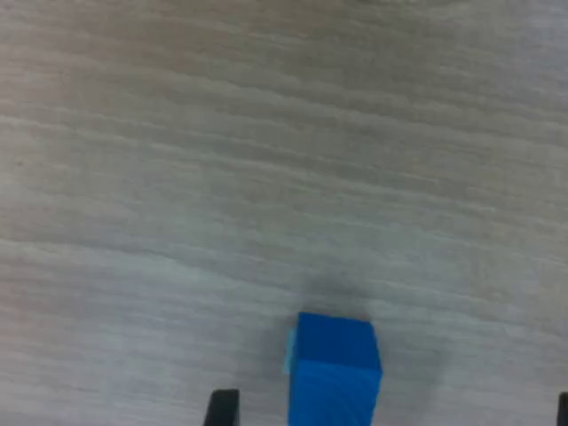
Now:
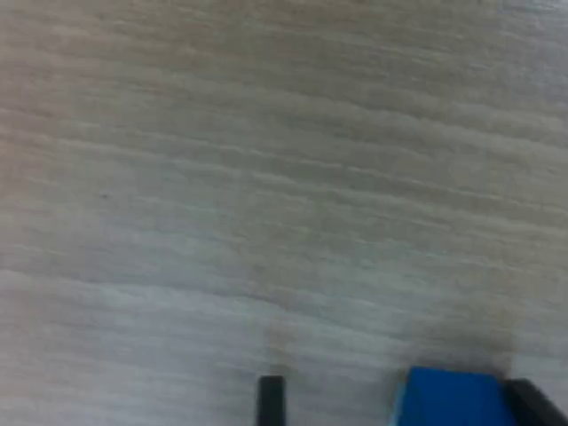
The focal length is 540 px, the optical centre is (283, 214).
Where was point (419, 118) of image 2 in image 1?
[286, 96]
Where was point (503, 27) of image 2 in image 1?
[350, 18]
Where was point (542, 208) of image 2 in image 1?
[396, 174]
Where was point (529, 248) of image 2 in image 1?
[388, 209]
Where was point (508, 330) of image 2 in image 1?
[377, 280]
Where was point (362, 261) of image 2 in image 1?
[249, 221]
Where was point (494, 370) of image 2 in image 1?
[368, 316]
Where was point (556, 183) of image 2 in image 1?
[406, 152]
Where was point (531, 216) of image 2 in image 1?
[387, 181]
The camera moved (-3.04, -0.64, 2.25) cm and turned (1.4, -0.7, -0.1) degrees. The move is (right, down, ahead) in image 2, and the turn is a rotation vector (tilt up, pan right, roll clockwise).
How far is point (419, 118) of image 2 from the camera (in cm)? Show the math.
Same point in image 1: (286, 96)
Lens distortion: small
Corrected for the turn = (286, 96) rotated by (-1.4, 0.7, 0.1) degrees = (293, 110)
Parallax in x = 293 - 419 = -126 px
Pixels from centre = 293 - 283 = 10 px
Depth = (focal length · move right - pixels from centre · move ahead) / parallax = (540 · (-3.04) - 10 · 2.25) / (-126) = (-1641.6 - 22.5) / (-126) = -1664.1 / (-126) = 13.2 cm
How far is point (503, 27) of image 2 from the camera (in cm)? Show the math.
Same point in image 1: (350, 18)
Lens distortion: small
Corrected for the turn = (350, 18) rotated by (-1.4, 0.7, 0.1) degrees = (356, 33)
Parallax in x = 356 - 503 = -147 px
Pixels from centre = 356 - 283 = 73 px
Depth = (focal length · move right - pixels from centre · move ahead) / parallax = (540 · (-3.04) - 73 · 2.25) / (-147) = (-1641.6 - 164.25) / (-147) = -1805.85 / (-147) = 12.3 cm
